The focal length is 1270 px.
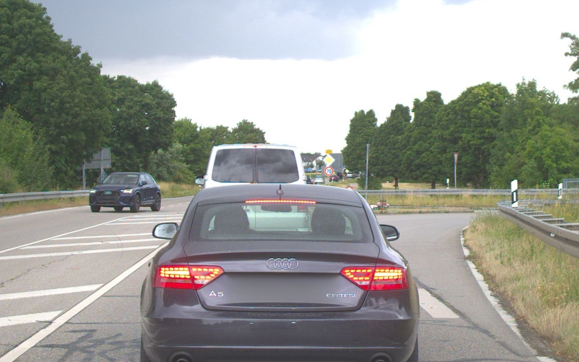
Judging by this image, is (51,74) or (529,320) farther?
(51,74)

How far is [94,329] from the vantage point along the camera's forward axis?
39.4ft

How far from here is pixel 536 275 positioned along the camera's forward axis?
623 inches

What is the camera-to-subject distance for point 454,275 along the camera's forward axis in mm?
18502

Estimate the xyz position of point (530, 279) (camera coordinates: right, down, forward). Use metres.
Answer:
(2.98, 1.20, 15.64)

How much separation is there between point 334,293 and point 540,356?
11.2ft

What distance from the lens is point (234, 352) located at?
7452mm

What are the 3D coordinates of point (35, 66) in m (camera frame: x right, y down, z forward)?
(-14.48, -6.51, 72.57)

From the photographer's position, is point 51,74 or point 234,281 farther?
point 51,74

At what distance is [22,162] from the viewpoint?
59902 millimetres

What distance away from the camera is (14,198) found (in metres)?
46.2

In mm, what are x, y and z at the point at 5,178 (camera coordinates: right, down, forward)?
(-11718, -99, 52491)

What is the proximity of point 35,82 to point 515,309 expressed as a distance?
62021 mm

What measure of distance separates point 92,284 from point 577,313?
725cm

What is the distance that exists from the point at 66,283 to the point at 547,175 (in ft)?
191

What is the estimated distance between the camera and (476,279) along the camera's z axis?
57.8ft

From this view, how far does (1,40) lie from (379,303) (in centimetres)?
6853

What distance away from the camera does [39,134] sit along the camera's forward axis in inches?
2384

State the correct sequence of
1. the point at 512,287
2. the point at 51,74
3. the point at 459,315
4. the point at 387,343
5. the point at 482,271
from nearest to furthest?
the point at 387,343
the point at 459,315
the point at 512,287
the point at 482,271
the point at 51,74

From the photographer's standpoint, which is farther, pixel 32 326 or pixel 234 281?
pixel 32 326

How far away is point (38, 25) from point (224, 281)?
6851cm

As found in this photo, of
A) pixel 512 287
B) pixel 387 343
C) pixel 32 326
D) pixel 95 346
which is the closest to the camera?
pixel 387 343

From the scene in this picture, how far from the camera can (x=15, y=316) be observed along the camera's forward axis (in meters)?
13.0
